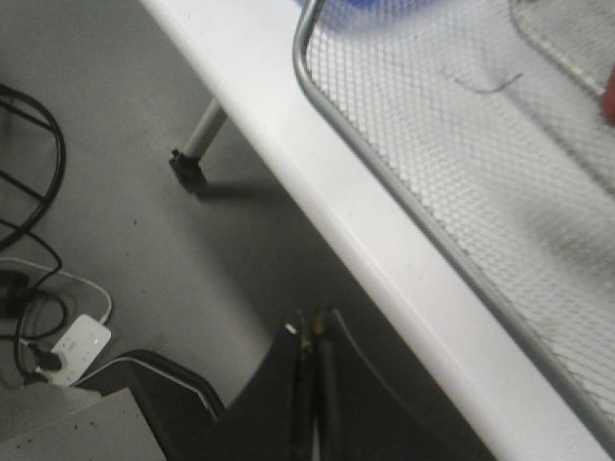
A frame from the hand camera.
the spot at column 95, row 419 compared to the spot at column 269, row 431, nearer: the spot at column 269, row 431
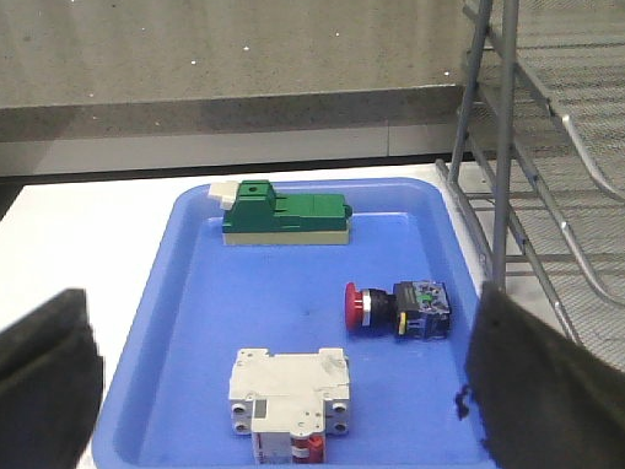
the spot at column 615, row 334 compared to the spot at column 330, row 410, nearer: the spot at column 330, row 410
